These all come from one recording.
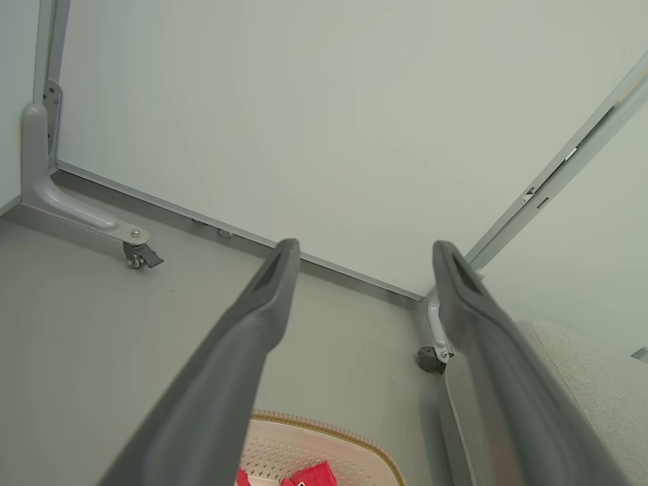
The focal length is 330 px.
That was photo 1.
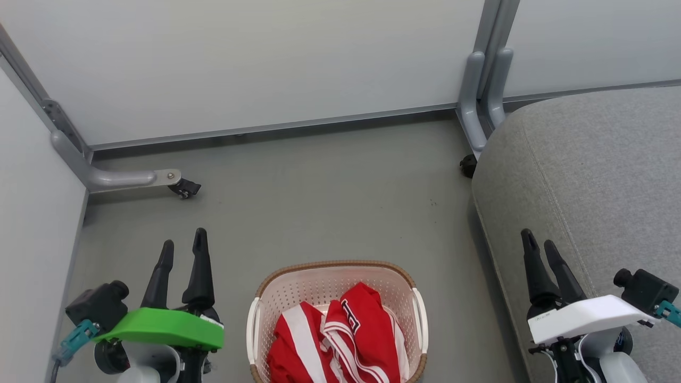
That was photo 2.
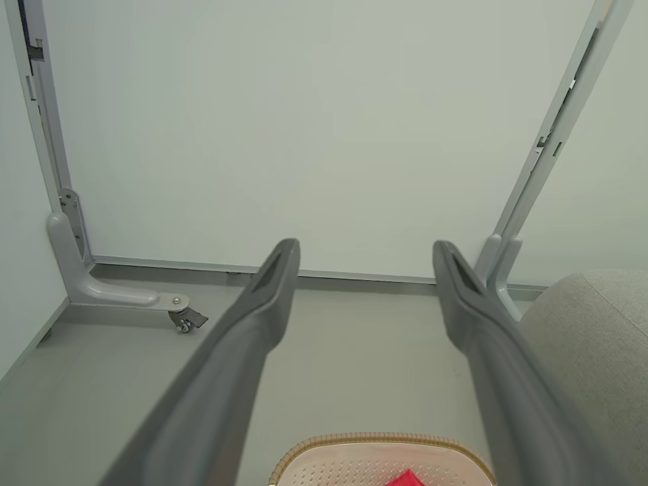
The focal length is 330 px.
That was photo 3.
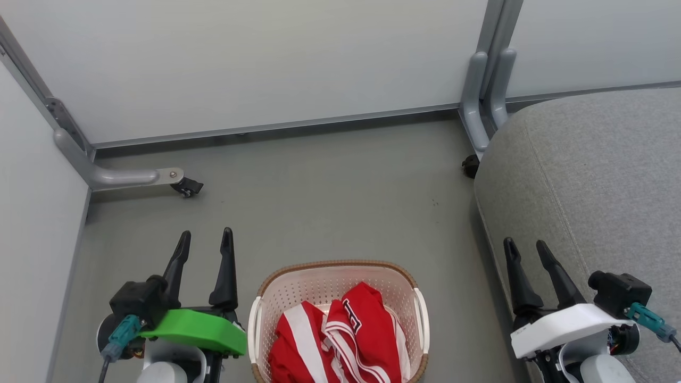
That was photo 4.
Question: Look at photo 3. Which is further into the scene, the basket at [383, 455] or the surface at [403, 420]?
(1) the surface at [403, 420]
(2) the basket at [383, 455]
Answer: (1)

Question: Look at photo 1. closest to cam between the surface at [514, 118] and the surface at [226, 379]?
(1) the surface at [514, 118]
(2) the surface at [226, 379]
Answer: (2)

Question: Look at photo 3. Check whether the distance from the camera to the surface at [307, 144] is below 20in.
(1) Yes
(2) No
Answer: (2)

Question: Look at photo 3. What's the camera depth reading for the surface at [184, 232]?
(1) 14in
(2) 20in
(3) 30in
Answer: (3)

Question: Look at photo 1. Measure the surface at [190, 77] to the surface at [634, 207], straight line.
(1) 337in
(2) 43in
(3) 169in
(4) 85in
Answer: (2)

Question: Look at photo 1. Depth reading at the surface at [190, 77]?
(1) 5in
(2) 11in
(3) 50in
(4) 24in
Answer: (4)

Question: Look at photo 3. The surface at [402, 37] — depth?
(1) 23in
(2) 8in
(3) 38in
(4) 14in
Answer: (1)

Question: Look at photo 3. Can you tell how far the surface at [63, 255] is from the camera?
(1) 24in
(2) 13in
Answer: (1)

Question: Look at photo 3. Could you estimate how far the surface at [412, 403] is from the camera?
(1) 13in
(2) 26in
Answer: (2)

